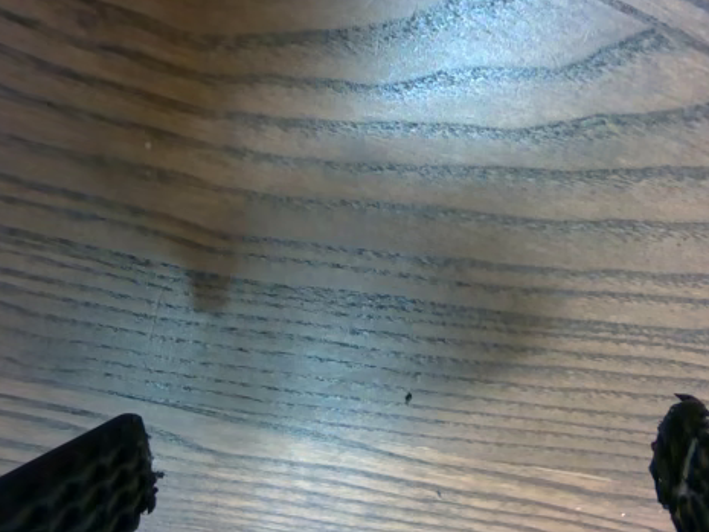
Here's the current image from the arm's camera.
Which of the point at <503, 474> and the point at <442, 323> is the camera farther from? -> the point at <503, 474>
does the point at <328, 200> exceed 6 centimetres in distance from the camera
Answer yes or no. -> yes
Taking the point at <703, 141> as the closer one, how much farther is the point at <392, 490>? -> 4.2 centimetres
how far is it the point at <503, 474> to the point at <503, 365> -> 4.4 centimetres
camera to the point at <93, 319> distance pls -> 11.7 centimetres
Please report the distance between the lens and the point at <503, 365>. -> 13.2 centimetres
